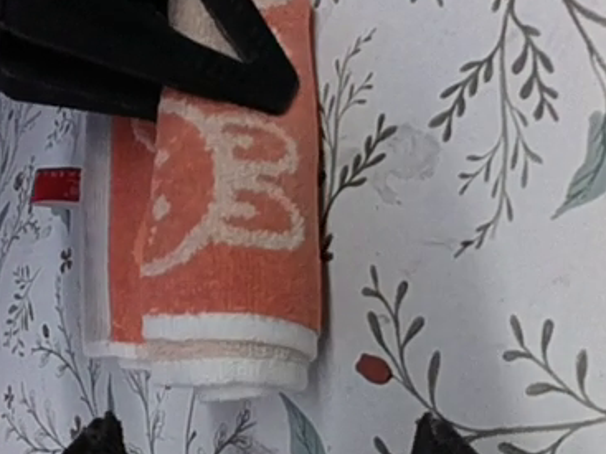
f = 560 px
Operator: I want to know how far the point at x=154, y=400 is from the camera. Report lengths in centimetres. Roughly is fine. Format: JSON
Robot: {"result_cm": 20}
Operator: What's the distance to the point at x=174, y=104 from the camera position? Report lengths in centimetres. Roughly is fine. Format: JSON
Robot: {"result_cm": 14}
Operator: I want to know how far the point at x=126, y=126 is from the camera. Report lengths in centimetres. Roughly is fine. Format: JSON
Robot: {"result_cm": 20}
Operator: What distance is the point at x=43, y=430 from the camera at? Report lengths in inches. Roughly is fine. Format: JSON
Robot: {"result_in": 10}
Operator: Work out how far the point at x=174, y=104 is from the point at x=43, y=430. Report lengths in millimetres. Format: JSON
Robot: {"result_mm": 192}
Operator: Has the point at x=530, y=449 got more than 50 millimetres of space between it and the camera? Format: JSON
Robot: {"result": true}
